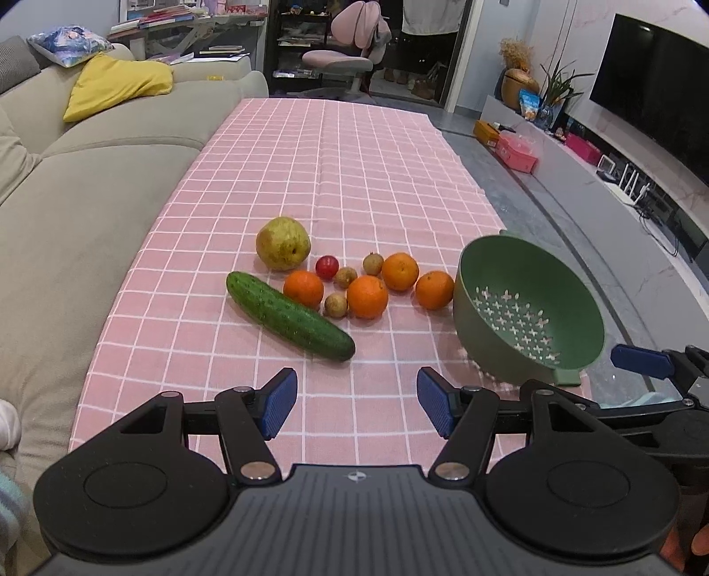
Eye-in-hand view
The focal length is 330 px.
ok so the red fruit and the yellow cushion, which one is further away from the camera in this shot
yellow cushion
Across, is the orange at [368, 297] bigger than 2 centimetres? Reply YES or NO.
YES
